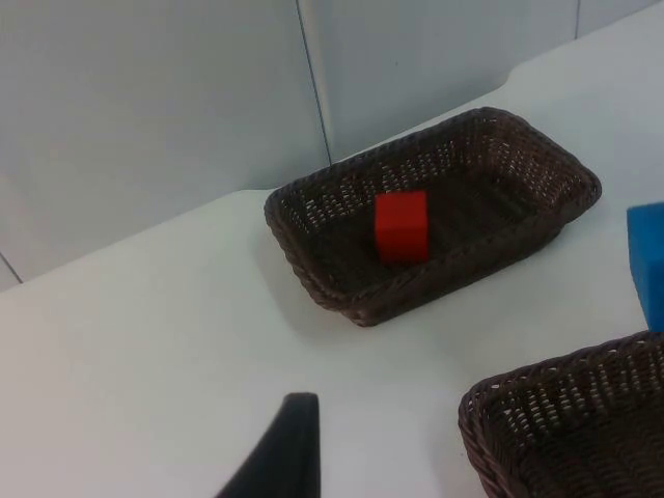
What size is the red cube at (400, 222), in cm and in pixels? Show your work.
Real span: about 7.3 cm
Edges: (399, 191), (403, 264)
Apparent span = sqrt((403 - 399)^2 + (264 - 191)^2) = 73 px
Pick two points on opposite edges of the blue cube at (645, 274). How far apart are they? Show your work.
Real span: about 6.2 cm
Edges: (645, 205), (645, 319)
Apparent span = 319 - 205 = 114 px
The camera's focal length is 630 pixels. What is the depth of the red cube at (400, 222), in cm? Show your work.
Distance = focal length * real span / apparent span = 630 * 7.3 / 73 = 63.0 cm
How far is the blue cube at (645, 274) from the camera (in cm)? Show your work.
Distance = focal length * real span / apparent span = 630 * 6.2 / 114 = 34.3 cm
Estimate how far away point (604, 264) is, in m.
0.614
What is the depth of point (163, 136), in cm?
70.4
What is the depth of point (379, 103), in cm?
81.7
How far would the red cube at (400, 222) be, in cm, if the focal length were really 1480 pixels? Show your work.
Distance = focal length * real span / apparent span = 1480 * 7.3 / 73 = 148.0 cm
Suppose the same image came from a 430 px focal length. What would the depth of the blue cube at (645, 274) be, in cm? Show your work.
Distance = focal length * real span / apparent span = 430 * 6.2 / 114 = 23.4 cm
